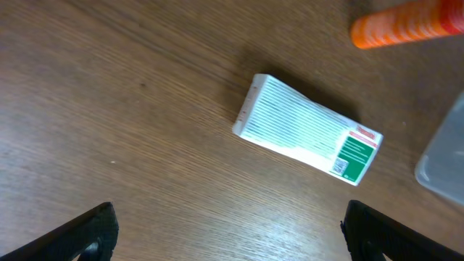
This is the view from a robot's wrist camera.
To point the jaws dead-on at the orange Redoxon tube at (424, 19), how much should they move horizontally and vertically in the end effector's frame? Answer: Right by 12.0 cm, then up by 7.1 cm
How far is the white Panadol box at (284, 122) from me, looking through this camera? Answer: ~18.0 cm
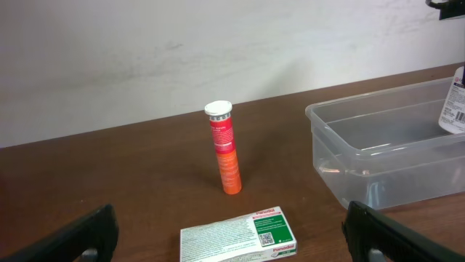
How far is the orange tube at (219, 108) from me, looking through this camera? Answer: ~28.4 cm
